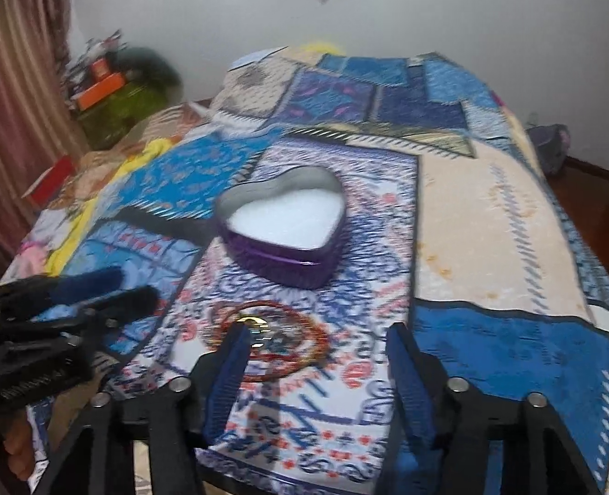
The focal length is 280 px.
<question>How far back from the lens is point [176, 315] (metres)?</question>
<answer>0.189 m</answer>
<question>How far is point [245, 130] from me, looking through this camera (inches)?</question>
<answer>20.5 in</answer>
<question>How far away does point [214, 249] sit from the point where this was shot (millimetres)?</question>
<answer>235 mm</answer>
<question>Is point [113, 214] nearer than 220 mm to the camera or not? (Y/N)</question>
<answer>N</answer>
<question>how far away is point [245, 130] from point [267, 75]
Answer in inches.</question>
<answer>8.6 in</answer>
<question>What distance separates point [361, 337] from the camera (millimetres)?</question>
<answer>152 mm</answer>
